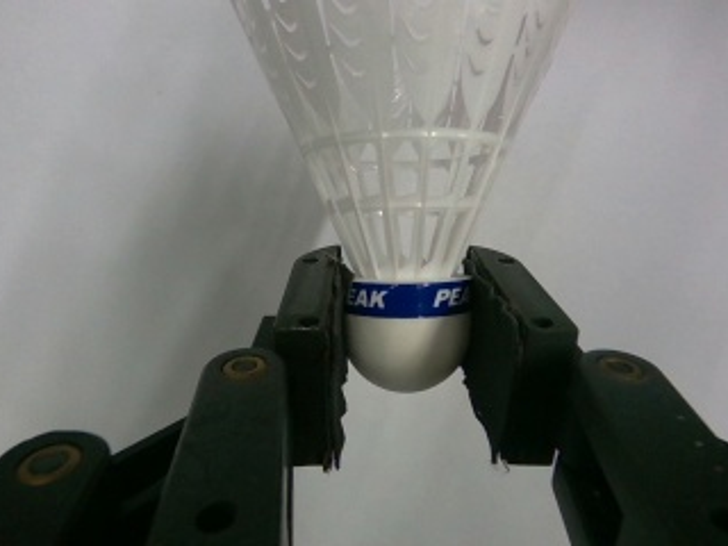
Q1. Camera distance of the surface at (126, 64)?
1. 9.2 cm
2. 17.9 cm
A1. 2

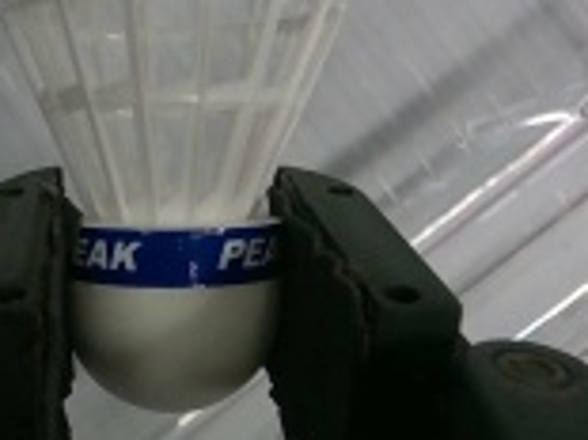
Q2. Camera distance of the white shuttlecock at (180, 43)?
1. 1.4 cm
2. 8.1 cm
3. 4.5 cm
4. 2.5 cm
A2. 2

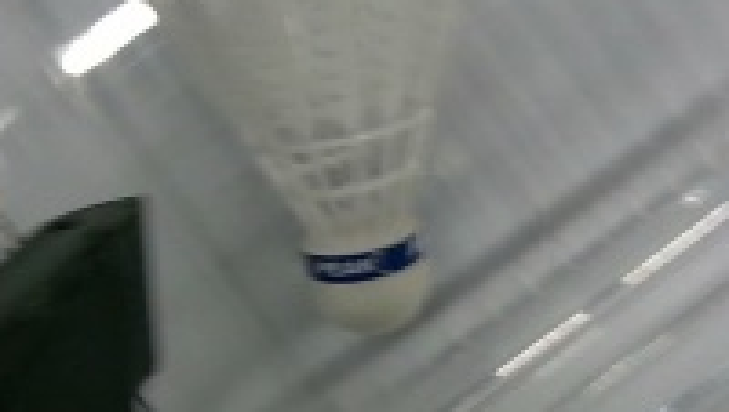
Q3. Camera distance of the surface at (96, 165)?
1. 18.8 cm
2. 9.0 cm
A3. 1

